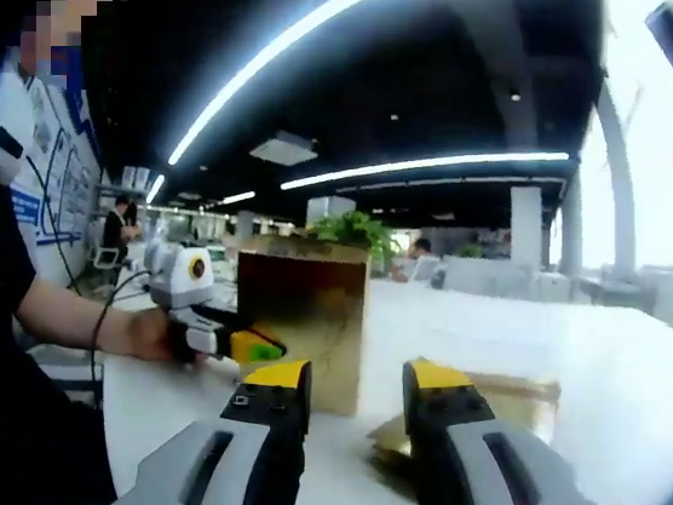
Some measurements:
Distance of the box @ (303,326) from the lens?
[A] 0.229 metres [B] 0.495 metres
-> A
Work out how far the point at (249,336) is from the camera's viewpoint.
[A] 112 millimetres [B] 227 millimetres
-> B
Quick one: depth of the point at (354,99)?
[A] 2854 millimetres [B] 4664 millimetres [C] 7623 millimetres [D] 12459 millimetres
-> A
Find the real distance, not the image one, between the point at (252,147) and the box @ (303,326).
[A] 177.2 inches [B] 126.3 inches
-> A
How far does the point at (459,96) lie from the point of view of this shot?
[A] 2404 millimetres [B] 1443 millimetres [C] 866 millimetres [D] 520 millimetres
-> A
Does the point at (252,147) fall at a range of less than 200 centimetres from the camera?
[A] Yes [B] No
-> B
